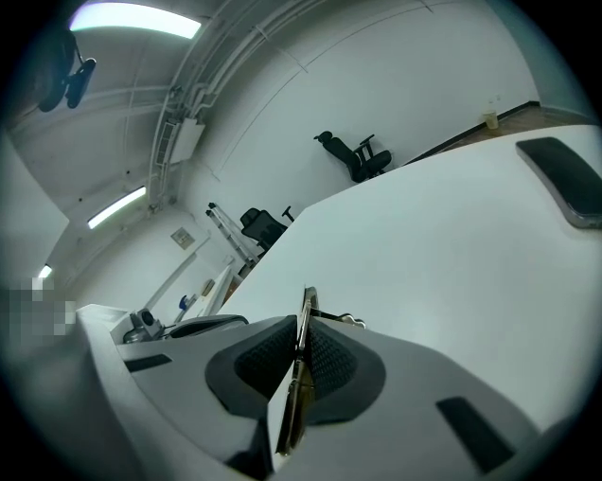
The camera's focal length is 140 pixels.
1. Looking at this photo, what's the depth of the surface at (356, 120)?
1.58 meters
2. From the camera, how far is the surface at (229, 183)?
2.59 meters
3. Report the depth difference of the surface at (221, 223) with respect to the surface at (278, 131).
1.20 meters
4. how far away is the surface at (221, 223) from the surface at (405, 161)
3.76 meters
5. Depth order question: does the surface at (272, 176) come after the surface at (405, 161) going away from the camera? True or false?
True
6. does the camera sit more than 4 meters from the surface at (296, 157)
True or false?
False
